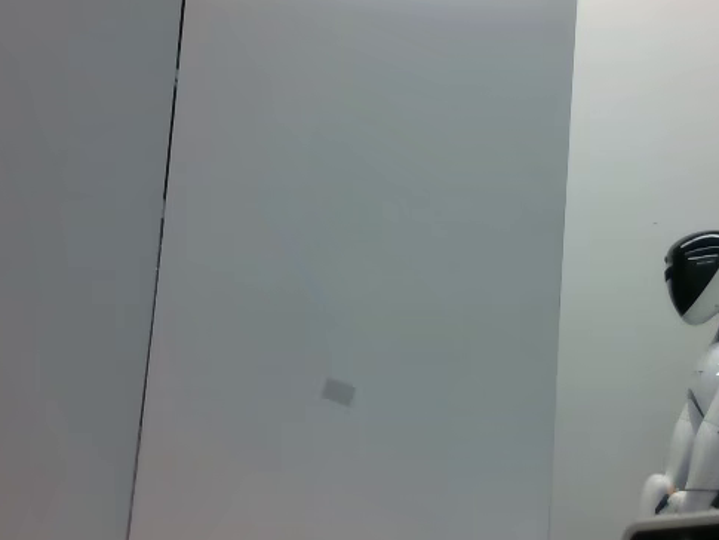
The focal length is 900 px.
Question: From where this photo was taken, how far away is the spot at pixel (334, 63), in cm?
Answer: About 90.7 cm from the camera.

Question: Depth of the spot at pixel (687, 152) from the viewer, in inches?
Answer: 99.2 in from the camera.

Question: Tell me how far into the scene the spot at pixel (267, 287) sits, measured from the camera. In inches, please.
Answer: Roughly 35.0 in.

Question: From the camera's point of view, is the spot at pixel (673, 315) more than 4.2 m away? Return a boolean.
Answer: false

